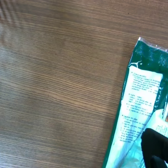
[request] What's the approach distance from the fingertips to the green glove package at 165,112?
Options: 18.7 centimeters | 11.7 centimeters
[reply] 11.7 centimeters
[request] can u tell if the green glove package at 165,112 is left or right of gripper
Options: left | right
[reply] right
